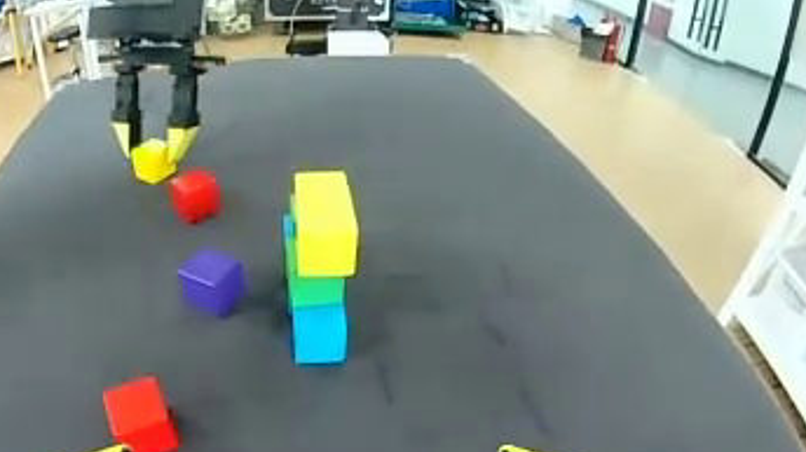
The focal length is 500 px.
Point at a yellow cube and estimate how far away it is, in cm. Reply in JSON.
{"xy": [322, 193], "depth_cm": 27.5}
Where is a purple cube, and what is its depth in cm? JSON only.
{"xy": [212, 275], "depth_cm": 31.1}
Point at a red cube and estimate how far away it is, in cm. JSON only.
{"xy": [139, 415], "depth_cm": 23.0}
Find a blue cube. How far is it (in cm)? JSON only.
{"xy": [322, 331], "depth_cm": 28.8}
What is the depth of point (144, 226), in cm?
39.8
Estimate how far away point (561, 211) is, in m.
0.431
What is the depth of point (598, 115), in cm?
267.5
